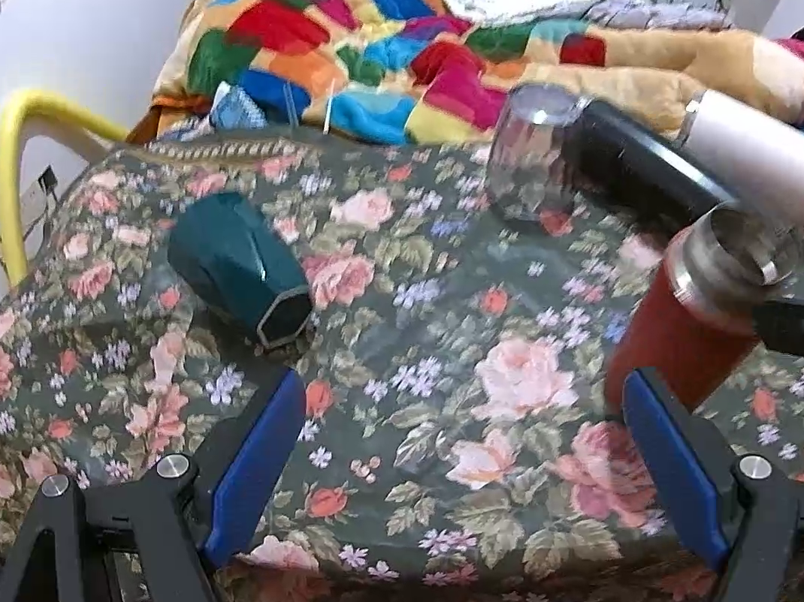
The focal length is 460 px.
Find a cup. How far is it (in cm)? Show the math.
Pixel: (528, 177)
Edge pixels: (527, 220), (540, 83)
Span in pixels = √((540 - 527)² + (220 - 83)²) = 138 px
Physical span ≈ 10.5 cm
Distance from the camera = focal length × physical span / span in pixels = 460 × 10.5 / 138 = 35.0 cm
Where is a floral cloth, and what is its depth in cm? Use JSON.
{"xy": [461, 519], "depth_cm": 20.3}
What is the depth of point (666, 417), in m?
0.091
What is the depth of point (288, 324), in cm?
25.8
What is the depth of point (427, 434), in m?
0.236
